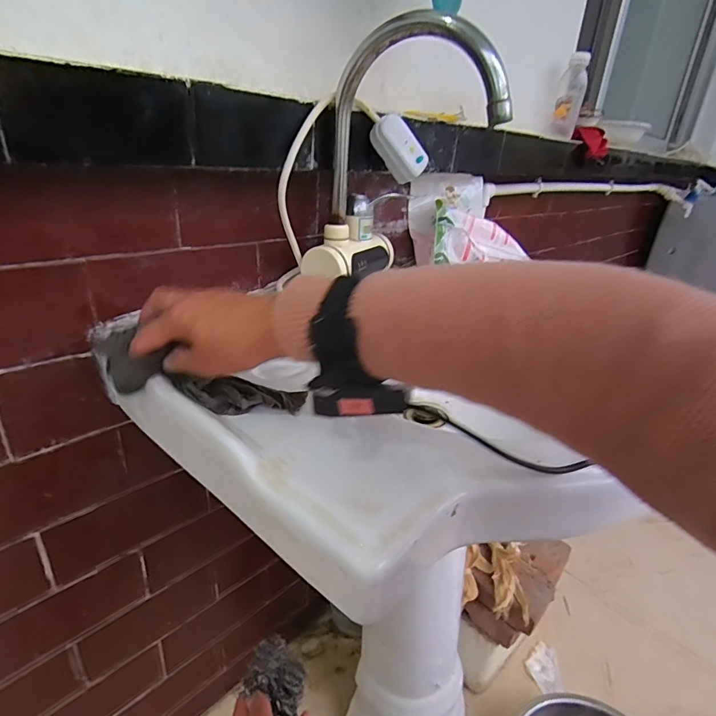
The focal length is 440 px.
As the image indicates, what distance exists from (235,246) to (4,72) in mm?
262

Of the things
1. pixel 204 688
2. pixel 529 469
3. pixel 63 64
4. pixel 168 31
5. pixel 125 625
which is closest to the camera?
pixel 529 469

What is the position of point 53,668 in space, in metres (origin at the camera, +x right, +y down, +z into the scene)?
(-0.398, 0.407, 0.577)

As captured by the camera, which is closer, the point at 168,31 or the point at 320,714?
the point at 168,31

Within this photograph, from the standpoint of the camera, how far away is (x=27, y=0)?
0.364 meters

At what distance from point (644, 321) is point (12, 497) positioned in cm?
58.7

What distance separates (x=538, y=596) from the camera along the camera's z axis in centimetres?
82.1

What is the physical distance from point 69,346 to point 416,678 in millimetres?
716

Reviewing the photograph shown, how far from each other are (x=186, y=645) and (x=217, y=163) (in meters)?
0.782

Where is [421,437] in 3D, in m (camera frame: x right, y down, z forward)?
(0.048, 0.060, 0.334)

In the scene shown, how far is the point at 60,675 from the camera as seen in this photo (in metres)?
0.586

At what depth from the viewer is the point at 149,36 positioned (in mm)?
427

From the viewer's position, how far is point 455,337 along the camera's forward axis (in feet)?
0.754

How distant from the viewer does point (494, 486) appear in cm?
31.9

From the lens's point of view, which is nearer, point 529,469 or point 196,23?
point 529,469

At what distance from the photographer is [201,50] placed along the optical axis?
18.42 inches

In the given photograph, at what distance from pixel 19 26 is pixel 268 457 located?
412 millimetres

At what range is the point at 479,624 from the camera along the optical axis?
2.802ft

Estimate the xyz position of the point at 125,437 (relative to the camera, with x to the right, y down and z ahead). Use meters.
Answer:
(-0.286, 0.098, 0.540)

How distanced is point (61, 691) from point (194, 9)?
846 mm

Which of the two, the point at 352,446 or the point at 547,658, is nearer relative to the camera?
the point at 352,446

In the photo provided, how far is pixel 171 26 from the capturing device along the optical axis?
1.435 feet

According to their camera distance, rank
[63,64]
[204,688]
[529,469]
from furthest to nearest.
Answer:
[204,688], [63,64], [529,469]
